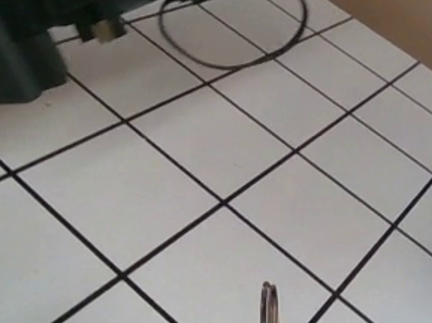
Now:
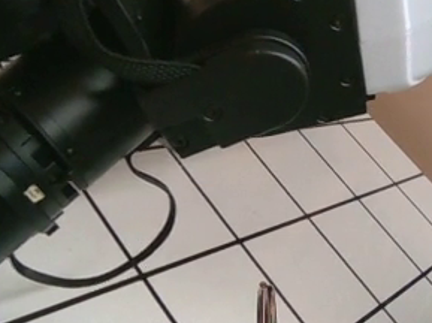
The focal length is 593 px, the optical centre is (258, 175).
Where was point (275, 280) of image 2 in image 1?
[271, 233]
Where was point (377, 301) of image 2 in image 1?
[388, 221]
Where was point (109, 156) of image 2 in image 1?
moved
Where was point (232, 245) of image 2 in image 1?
[217, 209]
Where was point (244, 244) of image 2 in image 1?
[230, 204]
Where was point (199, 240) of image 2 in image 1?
[179, 214]
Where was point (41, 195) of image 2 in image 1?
moved
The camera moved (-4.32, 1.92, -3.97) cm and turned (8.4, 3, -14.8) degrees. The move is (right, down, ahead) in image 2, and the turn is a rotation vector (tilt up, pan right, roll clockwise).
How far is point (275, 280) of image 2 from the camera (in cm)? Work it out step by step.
Match in image 1: (271, 233)
Lens distortion: small
Corrected for the turn = (271, 233) rotated by (-8.4, -3, 14.8) degrees = (213, 319)
Shift in x = 213 - 275 = -62 px
Pixels from centre = 213 - 258 = -45 px
Depth = (focal length * move right - pixels from centre * move ahead) / shift = (593 * (-4.32) - (-45) * (-3.97)) / (-62) = (-2561.76 - 178.65) / (-62) = -2740.41 / (-62) = 44.2 cm
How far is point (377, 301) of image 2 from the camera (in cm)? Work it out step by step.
Match in image 1: (388, 221)
Lens distortion: small
Corrected for the turn = (388, 221) rotated by (-8.4, -3, 14.8) degrees = (331, 337)
Shift in x = 331 - 377 = -46 px
Pixels from centre = 331 - 258 = 73 px
Depth = (focal length * move right - pixels from centre * move ahead) / shift = (593 * (-4.32) - 73 * (-3.97)) / (-46) = (-2561.76 - (-289.81)) / (-46) = -2271.95 / (-46) = 49.4 cm
